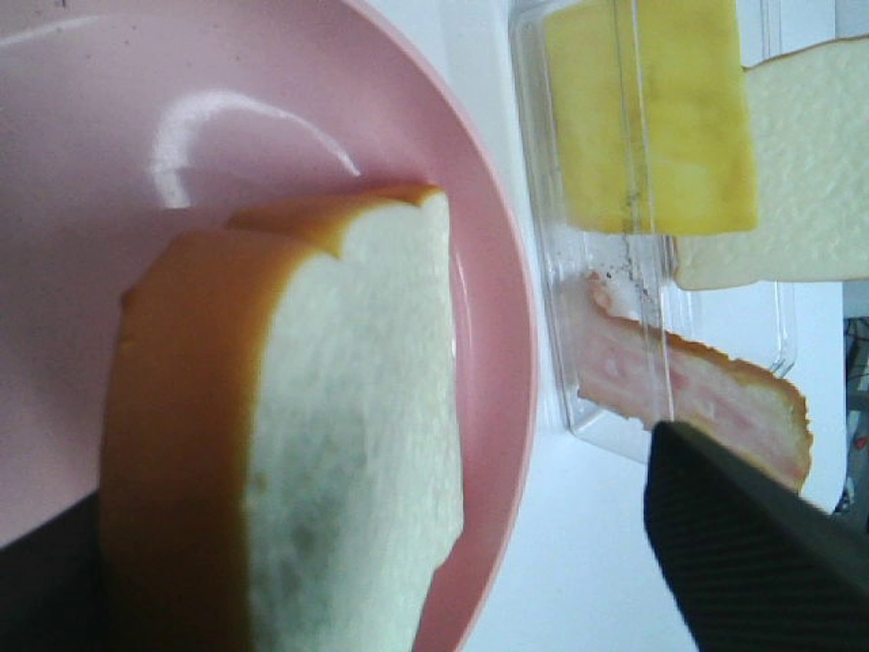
- Which half of the photo would you search to find the bacon strip, left or right?
- Right.
- To centre the bacon strip in a zoomed-in view, which direction should the view window pan, right or left?
- Right.
- Which side of the photo is the plate at pixel (155,116) not on, right or left?
- Right.
- In a vertically flipped version of this photo, is the plate at pixel (155,116) on the left or right?
- Left.
